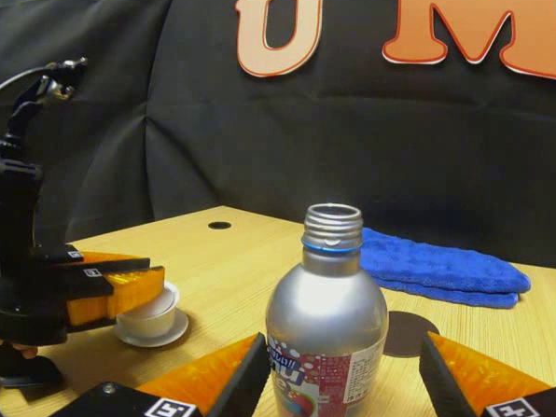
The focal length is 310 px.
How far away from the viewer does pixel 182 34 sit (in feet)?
2.940

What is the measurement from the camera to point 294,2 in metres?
0.626

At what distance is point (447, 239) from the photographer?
553 mm

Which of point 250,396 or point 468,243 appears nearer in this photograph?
point 250,396

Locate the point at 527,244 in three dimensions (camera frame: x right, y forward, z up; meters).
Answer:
(0.493, 0.453, -0.085)

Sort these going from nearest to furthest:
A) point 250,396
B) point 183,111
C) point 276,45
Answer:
point 250,396 → point 276,45 → point 183,111

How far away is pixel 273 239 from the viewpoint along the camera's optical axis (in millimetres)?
715

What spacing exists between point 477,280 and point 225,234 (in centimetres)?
57.2

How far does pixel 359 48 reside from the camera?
561mm

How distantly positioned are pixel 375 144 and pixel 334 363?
1.815 feet

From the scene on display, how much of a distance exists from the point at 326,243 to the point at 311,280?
24mm

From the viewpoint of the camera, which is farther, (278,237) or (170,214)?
(170,214)

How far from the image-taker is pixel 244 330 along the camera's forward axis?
0.376 m

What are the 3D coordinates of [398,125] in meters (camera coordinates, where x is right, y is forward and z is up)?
(0.234, 0.550, 0.191)

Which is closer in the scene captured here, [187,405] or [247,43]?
[187,405]

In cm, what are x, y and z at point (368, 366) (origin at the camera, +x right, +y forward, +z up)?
(4.3, 13.6, -9.6)

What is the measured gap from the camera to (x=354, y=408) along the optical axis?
0.147 meters

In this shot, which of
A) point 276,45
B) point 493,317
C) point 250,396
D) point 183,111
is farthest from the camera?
point 183,111

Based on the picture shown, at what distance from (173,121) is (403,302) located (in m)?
0.965

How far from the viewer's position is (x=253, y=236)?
2.412 ft

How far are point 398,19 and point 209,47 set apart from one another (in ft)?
1.996

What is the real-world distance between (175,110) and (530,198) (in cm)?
107.2

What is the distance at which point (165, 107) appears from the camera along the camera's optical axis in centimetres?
100.8
